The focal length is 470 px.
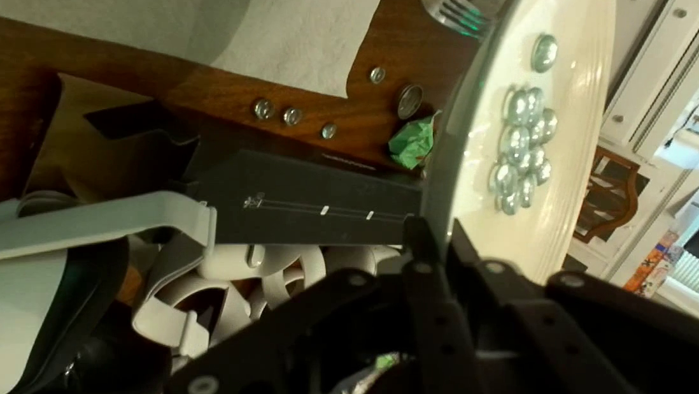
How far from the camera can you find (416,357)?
0.283ft

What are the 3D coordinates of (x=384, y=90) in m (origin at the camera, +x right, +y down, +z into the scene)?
(0.038, -0.116, 0.509)

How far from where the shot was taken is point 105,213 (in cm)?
27.0

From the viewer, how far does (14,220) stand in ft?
0.879

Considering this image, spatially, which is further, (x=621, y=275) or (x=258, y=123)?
(x=621, y=275)

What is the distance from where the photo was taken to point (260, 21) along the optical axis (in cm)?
35.5

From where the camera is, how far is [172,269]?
12.22 inches

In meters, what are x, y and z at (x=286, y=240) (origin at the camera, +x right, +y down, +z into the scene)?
(-0.057, 0.040, 0.425)

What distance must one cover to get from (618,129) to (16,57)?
2121mm

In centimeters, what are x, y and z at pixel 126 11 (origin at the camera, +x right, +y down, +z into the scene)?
(-13.7, -11.4, 28.5)

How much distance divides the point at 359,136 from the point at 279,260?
16.3 centimetres

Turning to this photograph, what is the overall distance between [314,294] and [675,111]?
87.08 inches

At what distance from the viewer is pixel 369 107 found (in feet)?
1.665

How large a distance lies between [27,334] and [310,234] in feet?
0.791

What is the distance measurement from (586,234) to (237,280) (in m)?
2.066

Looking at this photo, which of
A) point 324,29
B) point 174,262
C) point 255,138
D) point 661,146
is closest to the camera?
point 174,262

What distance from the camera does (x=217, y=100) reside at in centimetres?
36.7

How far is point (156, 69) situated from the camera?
1.050 ft

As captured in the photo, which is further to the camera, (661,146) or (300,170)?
(661,146)

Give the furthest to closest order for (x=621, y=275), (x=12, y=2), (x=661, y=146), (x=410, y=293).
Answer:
(x=621, y=275)
(x=661, y=146)
(x=12, y=2)
(x=410, y=293)

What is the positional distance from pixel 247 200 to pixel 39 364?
16.4 cm

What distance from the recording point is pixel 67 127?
0.288 meters

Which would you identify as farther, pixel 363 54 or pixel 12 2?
pixel 363 54
